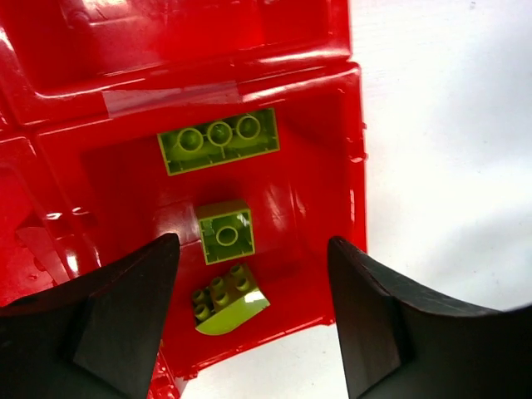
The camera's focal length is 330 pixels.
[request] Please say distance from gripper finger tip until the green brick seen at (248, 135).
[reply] 0.062m
